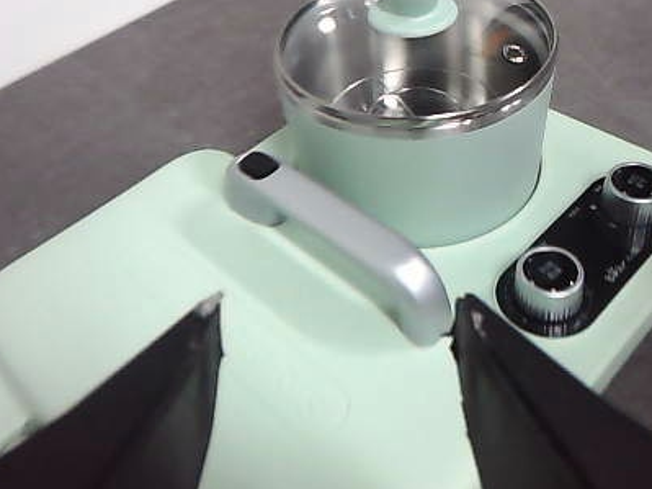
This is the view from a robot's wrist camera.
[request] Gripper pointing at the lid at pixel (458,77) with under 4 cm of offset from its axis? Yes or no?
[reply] no
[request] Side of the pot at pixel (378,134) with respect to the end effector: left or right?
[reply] right
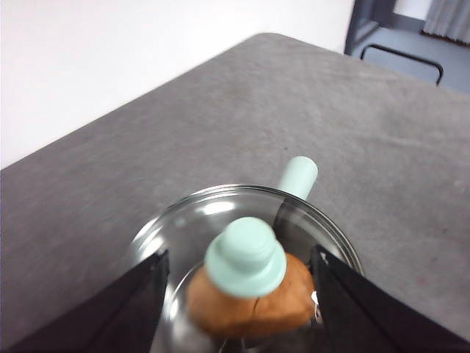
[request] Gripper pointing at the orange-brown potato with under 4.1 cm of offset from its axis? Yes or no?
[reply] no
